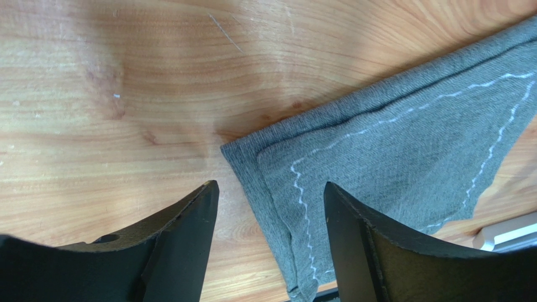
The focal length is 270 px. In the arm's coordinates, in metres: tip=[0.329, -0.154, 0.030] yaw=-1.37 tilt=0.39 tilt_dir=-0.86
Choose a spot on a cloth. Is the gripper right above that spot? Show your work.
Cloth: pixel (409, 141)
Where the gripper would land: (262, 170)
Gap right in the picture ≈ 0.116 m
Gap up in the picture ≈ -0.011 m (measured parallel to the ground, though from here the point appears above the landing spot)
Picture right, in the arm's axes = (cos(yaw), sin(yaw)) = (cos(-1.37), sin(-1.37)) = (0.199, -0.980)
Picture up, in the arm's axes = (-sin(yaw), cos(yaw)) = (0.980, 0.199)
Move = gap right × picture right + gap up × picture up = 0.116 × (0.199, -0.980) + (-0.011) × (0.980, 0.199) = (0.012, -0.116) m
Goal = tip + move = (0.329, -0.154) + (0.012, -0.116) = (0.341, -0.270) m
Distance to move = √(0.012² + (-0.116)²) = 0.117 m
Lined up (within 0.02 m)? 0.117 ≥ 0.02, so no
